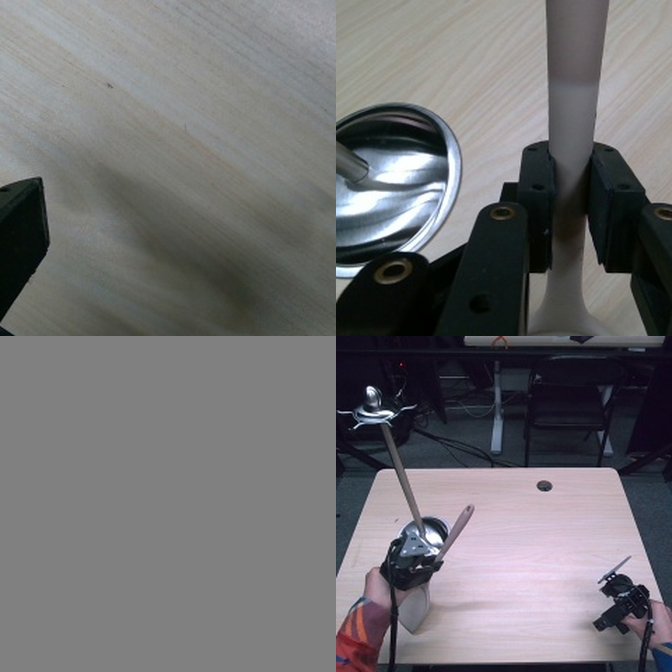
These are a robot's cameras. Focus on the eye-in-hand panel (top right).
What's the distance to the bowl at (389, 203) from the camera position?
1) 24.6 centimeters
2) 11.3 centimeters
1
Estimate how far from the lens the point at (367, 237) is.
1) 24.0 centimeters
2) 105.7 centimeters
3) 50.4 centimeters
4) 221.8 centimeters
1
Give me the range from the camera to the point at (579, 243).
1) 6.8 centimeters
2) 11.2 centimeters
2
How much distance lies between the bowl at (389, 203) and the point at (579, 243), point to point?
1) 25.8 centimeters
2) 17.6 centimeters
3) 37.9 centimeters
2
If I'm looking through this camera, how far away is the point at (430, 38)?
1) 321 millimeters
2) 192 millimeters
1
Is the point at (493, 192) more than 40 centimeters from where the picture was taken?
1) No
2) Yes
1
